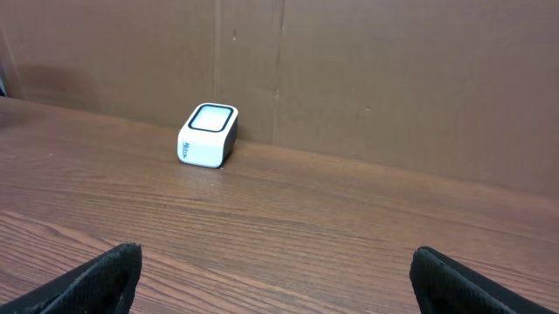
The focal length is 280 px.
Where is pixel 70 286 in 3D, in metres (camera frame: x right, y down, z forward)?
(-0.048, 0.030, 0.065)

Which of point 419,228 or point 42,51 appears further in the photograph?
point 42,51

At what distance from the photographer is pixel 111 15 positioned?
0.636m

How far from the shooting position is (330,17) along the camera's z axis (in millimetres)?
524

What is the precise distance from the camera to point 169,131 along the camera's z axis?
67.6 centimetres

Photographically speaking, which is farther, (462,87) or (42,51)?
(42,51)

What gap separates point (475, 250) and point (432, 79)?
11.96 inches

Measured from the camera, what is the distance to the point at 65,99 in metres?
0.770

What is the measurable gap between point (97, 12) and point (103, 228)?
0.542 m

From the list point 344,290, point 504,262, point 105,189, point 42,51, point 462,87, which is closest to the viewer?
point 344,290

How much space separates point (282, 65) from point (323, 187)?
262 mm

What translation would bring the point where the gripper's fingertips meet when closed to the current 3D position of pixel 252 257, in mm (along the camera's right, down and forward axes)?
(-29, 87, 244)

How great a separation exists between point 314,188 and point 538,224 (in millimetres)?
362

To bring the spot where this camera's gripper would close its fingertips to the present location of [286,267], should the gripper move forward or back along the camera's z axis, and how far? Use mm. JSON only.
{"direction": "forward", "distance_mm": 234}

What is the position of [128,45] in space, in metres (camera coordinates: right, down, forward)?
(-0.345, -0.257, 0.655)

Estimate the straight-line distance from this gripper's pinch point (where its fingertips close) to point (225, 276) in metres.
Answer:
0.243

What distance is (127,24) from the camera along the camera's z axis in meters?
0.635

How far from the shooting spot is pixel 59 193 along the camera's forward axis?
417 millimetres

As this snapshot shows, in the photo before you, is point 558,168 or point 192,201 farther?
point 558,168

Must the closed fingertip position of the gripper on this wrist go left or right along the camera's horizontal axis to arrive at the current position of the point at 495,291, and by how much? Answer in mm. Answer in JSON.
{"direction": "right", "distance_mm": 49}

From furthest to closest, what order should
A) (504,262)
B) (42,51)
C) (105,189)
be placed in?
(42,51) > (105,189) > (504,262)

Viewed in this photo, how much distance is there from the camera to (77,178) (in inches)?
17.99

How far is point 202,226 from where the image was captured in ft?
1.249

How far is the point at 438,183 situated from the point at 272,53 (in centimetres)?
41.7

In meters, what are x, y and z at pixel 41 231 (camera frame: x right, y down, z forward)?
(-0.290, 0.093, 0.345)

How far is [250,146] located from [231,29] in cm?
24.7

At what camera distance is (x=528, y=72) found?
47.9 centimetres
